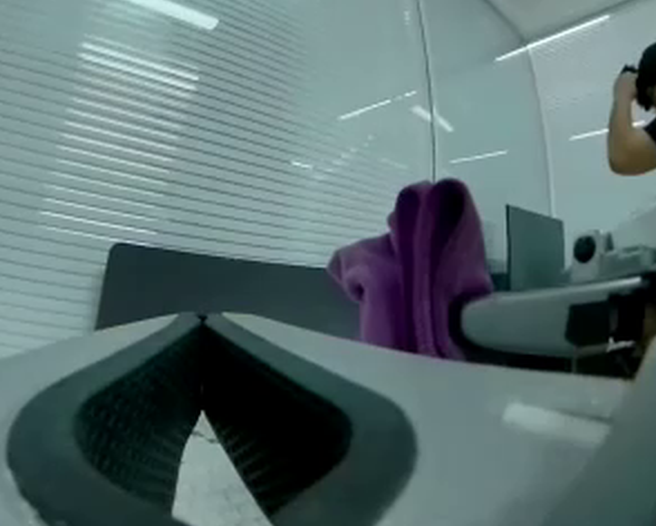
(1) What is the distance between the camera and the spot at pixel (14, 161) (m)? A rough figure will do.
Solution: 0.35 m
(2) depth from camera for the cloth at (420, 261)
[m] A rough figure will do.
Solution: 0.17 m
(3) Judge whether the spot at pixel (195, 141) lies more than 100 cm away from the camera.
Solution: no
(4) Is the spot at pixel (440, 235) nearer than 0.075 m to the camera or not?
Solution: no
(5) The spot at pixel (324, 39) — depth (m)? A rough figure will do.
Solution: 0.76 m
